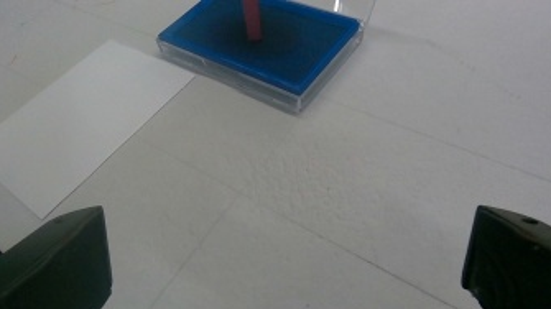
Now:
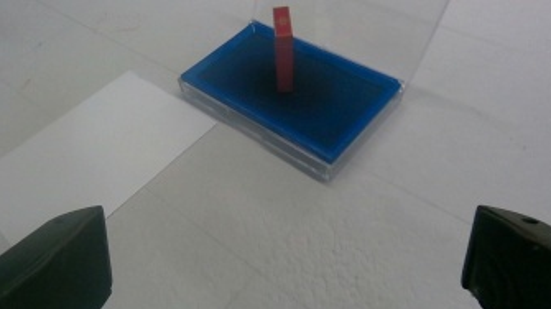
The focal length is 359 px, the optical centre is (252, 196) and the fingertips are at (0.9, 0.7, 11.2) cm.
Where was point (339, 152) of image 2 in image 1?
[306, 84]
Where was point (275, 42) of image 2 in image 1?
out of view
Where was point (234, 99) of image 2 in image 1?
[209, 51]
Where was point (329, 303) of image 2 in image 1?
[305, 211]
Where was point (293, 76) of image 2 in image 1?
[261, 25]
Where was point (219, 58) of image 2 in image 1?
[192, 17]
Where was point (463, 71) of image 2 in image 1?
[417, 9]
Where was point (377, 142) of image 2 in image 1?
[342, 76]
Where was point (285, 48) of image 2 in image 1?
[251, 2]
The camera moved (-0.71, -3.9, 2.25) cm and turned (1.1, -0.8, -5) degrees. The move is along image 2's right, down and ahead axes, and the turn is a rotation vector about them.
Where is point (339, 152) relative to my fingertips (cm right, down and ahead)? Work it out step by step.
Match in image 1: (306, 84)
Lens distortion: small
With the camera's turn undone = (306, 84) rotated by (-1.1, 0.8, 5) degrees = (320, 97)
Parallax in y = 97 - 152 = -55 px
Pixels from centre = 97 - 196 = -99 px
Depth = (focal length * move down - pixels from centre * move ahead) / parallax = (359 * (-3.9) - (-99) * 2.25) / (-55) = (-1400.1 - (-222.75)) / (-55) = -1177.35 / (-55) = 21.4 cm
Right of the camera = (x - centre x) * depth / focal length = (339 - 252) * 21.4 / 359 = 5.2 cm
Down from the camera = (y - centre y) * depth / focal length = (152 - 196) * 21.4 / 359 = -2.6 cm
From the fingertips = (right, down, depth) - fingertips = (5.2, -2.6, 21.4) - (0.9, 0.7, 11.2) = (4.3, -3.3, 10.2) cm
Between the fingers? no
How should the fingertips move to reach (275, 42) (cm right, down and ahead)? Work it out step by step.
Match in image 1: out of view, so can't triangulate
Depth: about 21.5 cm
Right of the camera = (x - centre x) * depth / focal length = (275 - 252) * 21.5 / 359 = 1.4 cm
Down from the camera = (y - centre y) * depth / focal length = (42 - 196) * 21.5 / 359 = -9.2 cm
From the fingertips = (right, down, depth) - fingertips = (1.4, -9.2, 21.5) - (0.9, 0.7, 11.2) = (0.5, -9.9, 10.3) cm
Between the fingers? no
